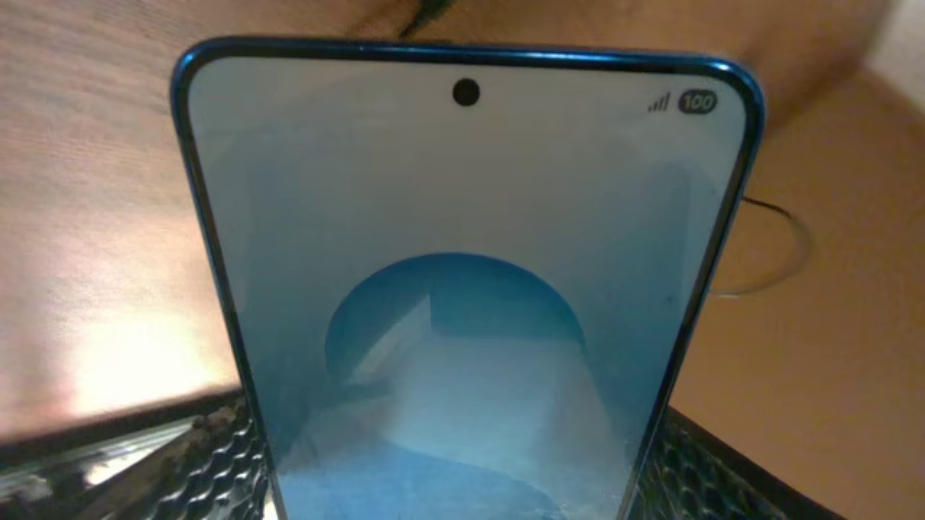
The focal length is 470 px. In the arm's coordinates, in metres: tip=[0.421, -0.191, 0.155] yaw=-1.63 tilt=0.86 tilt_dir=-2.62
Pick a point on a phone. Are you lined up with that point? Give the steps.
Phone: at (467, 200)
Spot straight below the gripper: (458, 426)
Gap right in the picture ≈ 0.015 m
Gap up in the picture ≈ 0.046 m
Picture right, in the arm's axes = (cos(yaw), sin(yaw)) = (cos(-1.63), sin(-1.63)) = (-0.059, -0.998)
Picture up, in the arm's axes = (-sin(yaw), cos(yaw)) = (0.998, -0.059)
Move = gap right × picture right + gap up × picture up = 0.015 × (-0.059, -0.998) + 0.046 × (0.998, -0.059) = (0.045, -0.018) m
Goal = tip + move = (0.421, -0.191) + (0.045, -0.018) = (0.466, -0.209) m
Distance to move = √(0.045² + (-0.018)²) = 0.048 m
Lined up (within 0.02 m)? 0.048 ≥ 0.02, so no
